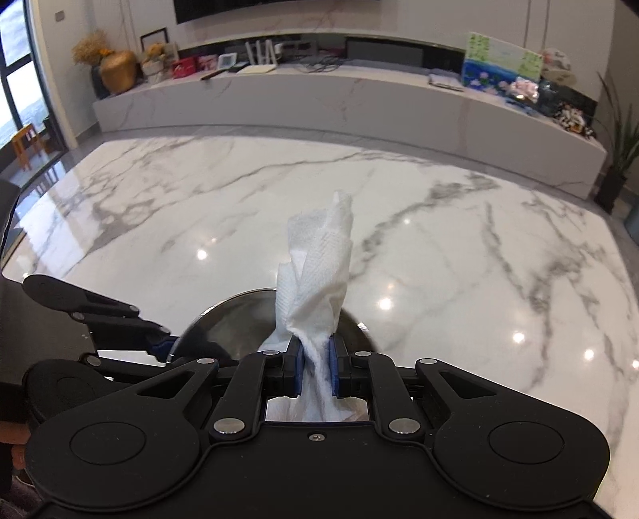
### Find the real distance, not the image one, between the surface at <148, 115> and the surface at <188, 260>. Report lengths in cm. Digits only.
194.8

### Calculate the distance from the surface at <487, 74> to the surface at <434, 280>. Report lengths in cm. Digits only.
136.2

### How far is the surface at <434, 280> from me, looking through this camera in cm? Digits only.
27.9

